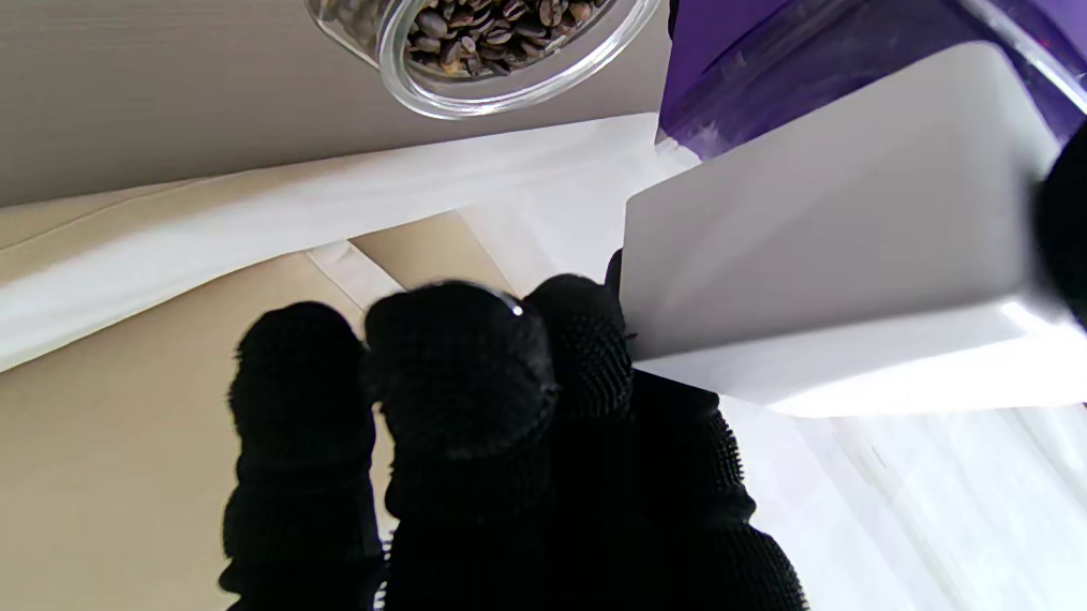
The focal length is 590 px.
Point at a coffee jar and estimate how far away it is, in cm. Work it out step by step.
Location: (487, 24)
Opposite edges: (325, 32), (638, 32)
Span in pixels = 638 - 325 = 313 px
Actual span: about 10.1 cm
Distance = focal length * actual span / span in pixels = 590 * 10.1 / 313 = 19.0 cm
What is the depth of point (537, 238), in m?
0.514
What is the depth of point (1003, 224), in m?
0.065
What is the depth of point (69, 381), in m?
0.341
